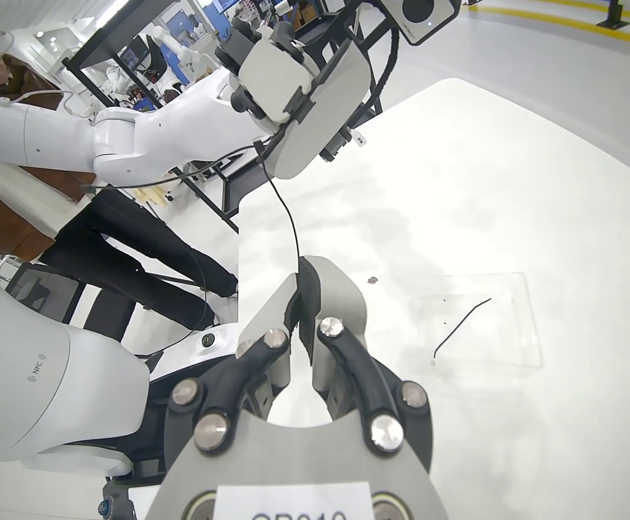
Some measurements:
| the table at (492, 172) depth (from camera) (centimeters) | 33 |
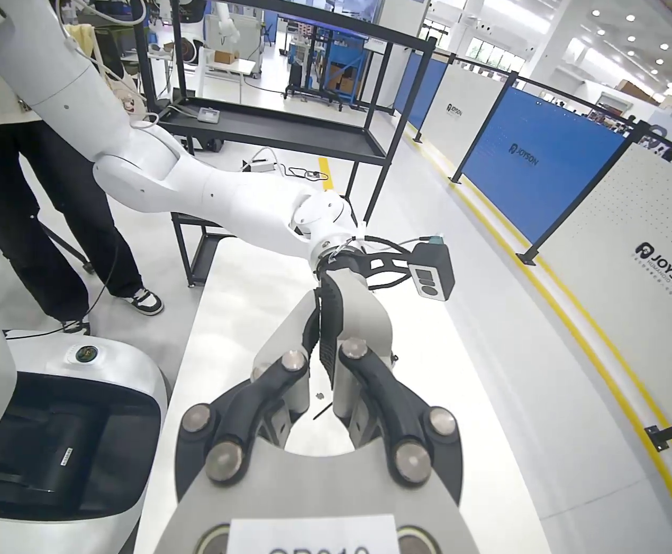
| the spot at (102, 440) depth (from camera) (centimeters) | 53 |
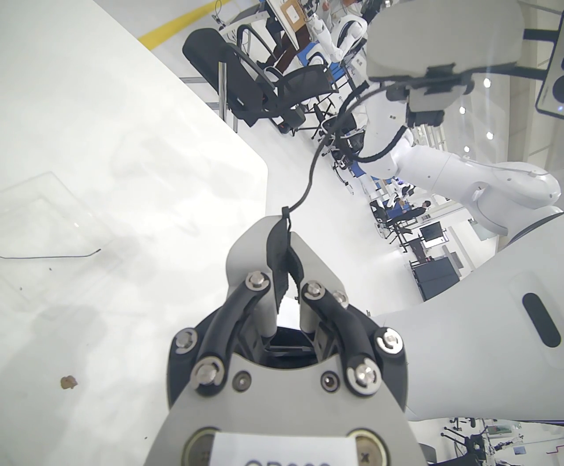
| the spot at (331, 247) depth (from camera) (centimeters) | 288 |
